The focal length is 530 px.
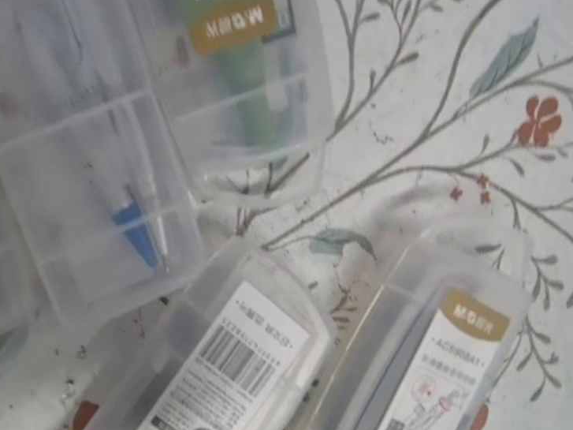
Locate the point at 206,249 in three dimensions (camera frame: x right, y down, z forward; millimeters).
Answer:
(-23, 9, 143)

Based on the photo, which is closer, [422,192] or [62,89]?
[62,89]

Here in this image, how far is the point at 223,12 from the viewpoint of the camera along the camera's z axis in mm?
129

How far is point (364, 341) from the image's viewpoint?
158 mm

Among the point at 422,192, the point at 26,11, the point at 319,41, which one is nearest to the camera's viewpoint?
the point at 26,11

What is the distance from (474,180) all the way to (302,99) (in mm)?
66

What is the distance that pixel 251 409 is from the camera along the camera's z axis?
0.137 metres

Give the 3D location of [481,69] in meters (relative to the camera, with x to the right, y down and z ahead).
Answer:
(0.054, -0.039, 0.179)

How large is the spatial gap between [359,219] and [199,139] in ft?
0.192

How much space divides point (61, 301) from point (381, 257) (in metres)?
0.097

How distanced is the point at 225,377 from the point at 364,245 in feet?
0.196

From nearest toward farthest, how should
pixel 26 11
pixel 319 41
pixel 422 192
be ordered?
pixel 26 11, pixel 319 41, pixel 422 192

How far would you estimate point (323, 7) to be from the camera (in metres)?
0.160

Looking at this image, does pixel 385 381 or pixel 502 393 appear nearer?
pixel 385 381

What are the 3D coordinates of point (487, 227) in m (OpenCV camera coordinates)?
(0.060, 0.005, 0.184)

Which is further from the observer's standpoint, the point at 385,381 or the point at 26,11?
the point at 385,381

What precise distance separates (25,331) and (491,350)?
13.2cm

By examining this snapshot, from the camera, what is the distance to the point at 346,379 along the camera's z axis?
0.156 metres

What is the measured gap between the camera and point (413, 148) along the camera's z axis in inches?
6.80

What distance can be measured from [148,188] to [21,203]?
3.1 cm

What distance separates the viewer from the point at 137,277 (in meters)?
0.132

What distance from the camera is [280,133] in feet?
0.467

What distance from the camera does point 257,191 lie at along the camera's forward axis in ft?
0.497
